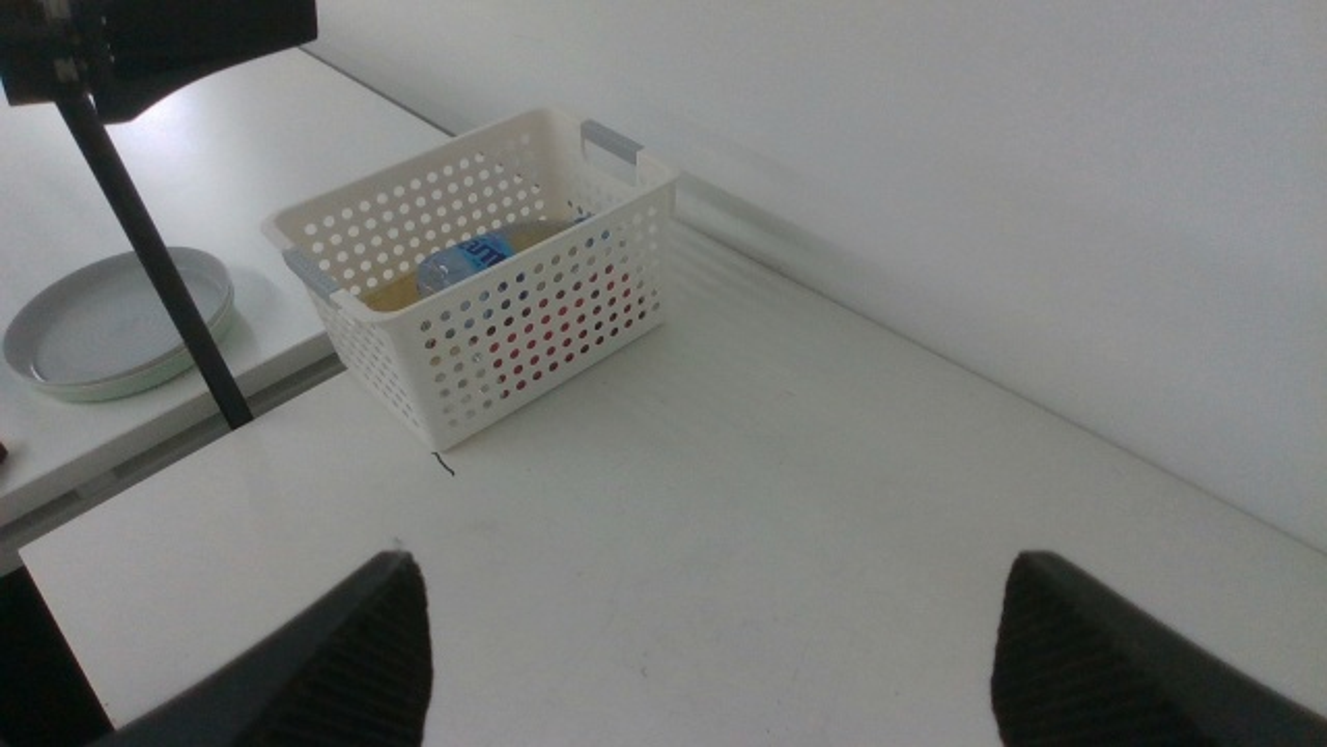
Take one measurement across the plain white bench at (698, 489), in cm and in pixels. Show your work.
Physical size ≈ 76.2 cm
Edges: (129, 489), (1197, 489)
Apparent size = 1197 - 129 = 1068 px
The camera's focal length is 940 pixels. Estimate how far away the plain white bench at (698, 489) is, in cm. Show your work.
Depth = focal length * physical size / apparent size = 940 * 76.2 / 1068 = 67.1 cm
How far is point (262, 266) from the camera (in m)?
0.881
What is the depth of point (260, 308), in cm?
83.2
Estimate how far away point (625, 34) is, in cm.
84.1
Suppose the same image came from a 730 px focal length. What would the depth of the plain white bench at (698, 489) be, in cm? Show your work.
Depth = focal length * physical size / apparent size = 730 * 76.2 / 1068 = 52.1 cm
